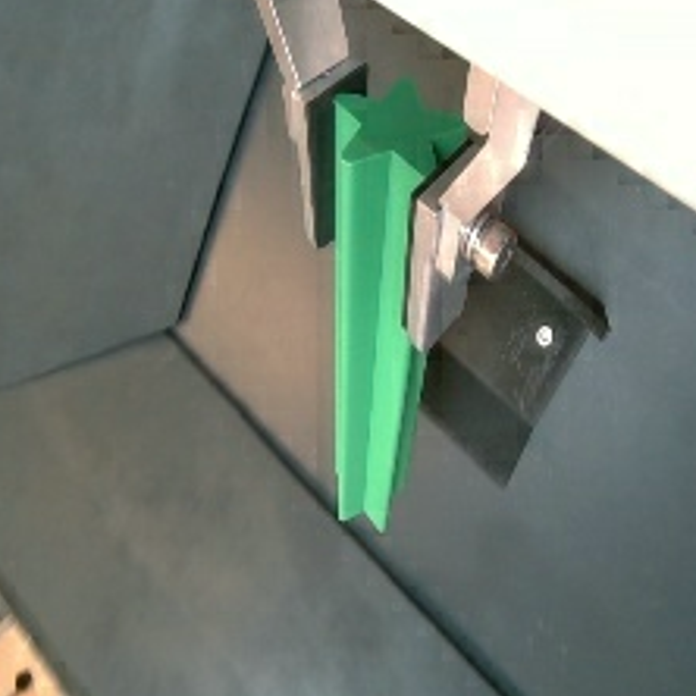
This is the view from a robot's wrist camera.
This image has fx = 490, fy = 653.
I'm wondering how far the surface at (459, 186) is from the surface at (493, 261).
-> 1.4 centimetres
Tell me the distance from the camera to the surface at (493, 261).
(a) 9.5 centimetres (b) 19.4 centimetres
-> a
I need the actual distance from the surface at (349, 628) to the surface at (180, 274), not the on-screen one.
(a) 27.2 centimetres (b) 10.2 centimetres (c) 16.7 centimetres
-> a
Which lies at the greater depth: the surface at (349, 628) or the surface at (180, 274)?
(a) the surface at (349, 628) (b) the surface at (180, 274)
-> b
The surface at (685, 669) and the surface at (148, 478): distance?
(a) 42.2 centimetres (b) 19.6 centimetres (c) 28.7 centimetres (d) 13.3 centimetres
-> a
